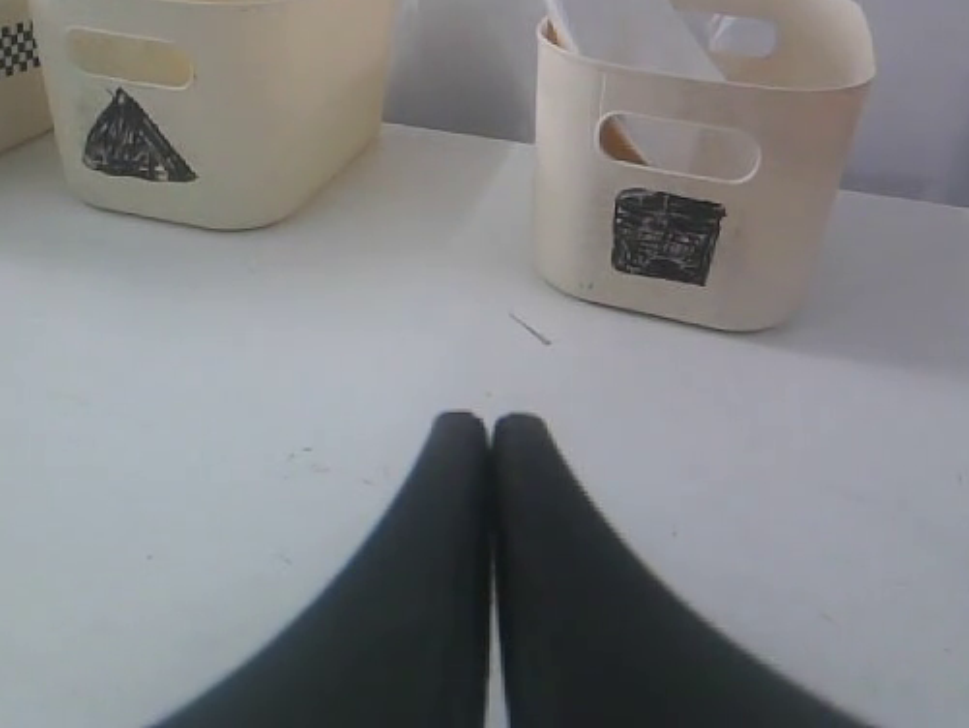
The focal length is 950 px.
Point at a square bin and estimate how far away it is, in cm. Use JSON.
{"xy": [788, 244], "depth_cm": 47.7}
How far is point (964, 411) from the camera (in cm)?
48.9
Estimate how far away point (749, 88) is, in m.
0.43
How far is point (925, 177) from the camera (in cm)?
77.2
